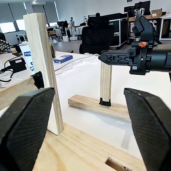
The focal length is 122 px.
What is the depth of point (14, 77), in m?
0.641
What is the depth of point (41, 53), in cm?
19.8
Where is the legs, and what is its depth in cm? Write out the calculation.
Position in the image: (45, 70)
Edges: (33, 13), (56, 134)
Size in the image = sqrt((56 - 33)**2 + (134 - 13)**2) = 123 px
Physical size ~ 20.8 cm
Distance = focal length * physical size / size in the image = 122 * 20.8 / 123 = 20.6 cm
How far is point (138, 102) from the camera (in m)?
0.074
